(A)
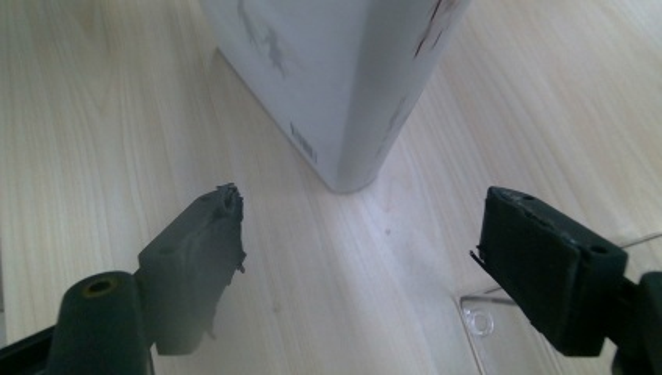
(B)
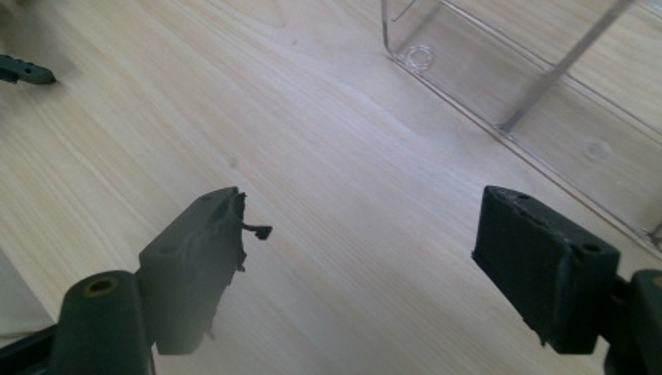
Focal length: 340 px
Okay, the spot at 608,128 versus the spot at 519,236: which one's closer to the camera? The spot at 519,236
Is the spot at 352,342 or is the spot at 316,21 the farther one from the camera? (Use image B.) The spot at 316,21
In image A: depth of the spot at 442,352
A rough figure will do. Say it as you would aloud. Two hundred four millimetres
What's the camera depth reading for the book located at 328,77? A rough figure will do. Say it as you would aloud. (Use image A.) One hundred thirty-seven millimetres
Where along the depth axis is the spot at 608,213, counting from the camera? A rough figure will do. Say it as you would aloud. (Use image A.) Two hundred thirty-five millimetres
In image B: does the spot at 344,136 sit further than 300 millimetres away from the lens No
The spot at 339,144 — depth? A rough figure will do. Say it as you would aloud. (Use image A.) One hundred seventy-two millimetres
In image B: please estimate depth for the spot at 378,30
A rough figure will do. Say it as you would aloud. Two hundred three millimetres
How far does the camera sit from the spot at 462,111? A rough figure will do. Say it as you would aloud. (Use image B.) One hundred eighty-six millimetres
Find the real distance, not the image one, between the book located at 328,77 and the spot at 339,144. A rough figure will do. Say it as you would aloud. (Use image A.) Forty-three millimetres
